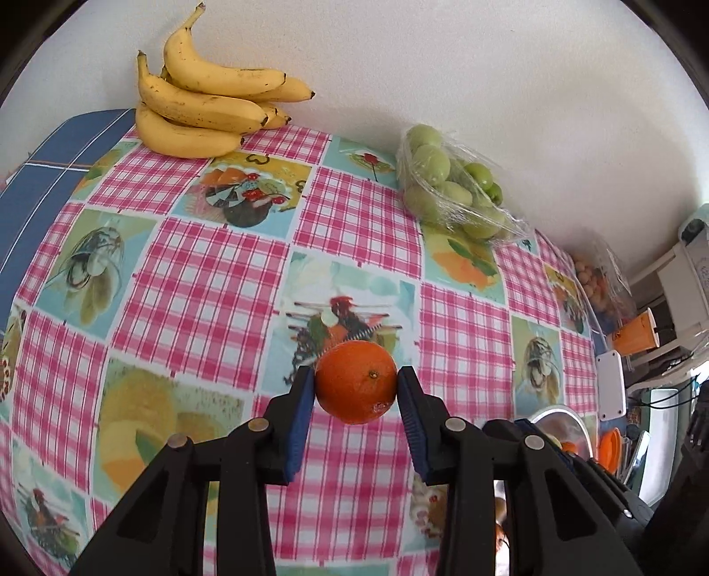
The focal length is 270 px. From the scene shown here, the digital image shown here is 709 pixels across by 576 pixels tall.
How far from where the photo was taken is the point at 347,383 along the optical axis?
0.109m

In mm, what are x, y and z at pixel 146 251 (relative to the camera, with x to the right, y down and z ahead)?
(-176, -45, 180)

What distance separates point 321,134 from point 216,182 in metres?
0.163

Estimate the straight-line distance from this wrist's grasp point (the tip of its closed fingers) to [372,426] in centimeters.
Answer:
8.1

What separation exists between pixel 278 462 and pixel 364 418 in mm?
57

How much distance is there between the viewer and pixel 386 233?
0.266m

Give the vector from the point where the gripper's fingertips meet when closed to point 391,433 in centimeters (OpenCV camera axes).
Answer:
(2.9, 6.3, 5.9)

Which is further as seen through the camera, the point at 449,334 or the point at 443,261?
the point at 443,261

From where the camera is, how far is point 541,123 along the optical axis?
253mm

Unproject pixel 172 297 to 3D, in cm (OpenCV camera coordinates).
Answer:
(-13.9, -0.6, 17.6)

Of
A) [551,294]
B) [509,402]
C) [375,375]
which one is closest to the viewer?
[375,375]

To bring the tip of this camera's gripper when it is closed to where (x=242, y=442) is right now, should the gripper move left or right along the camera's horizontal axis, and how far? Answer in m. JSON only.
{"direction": "left", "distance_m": 0.031}

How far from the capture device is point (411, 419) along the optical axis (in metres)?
0.087

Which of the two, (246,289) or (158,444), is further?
(246,289)

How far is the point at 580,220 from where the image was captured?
0.364 meters

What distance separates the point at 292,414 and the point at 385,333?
0.491 ft

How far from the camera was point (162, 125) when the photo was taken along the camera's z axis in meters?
0.200

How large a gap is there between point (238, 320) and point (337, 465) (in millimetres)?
127

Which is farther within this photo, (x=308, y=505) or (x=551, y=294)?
(x=551, y=294)

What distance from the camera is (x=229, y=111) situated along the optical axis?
19.8 cm

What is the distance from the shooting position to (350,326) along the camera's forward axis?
0.215 m

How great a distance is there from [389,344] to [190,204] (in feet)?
0.726

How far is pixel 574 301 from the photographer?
14.27 inches

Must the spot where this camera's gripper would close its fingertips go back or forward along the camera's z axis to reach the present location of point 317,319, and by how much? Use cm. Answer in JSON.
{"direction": "forward", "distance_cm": 7.9}

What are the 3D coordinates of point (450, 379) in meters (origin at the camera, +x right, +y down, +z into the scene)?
(0.086, 0.067, 0.224)

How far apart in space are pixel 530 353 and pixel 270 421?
0.306 metres

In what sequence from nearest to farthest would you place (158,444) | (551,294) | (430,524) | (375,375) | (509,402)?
1. (375,375)
2. (158,444)
3. (430,524)
4. (509,402)
5. (551,294)
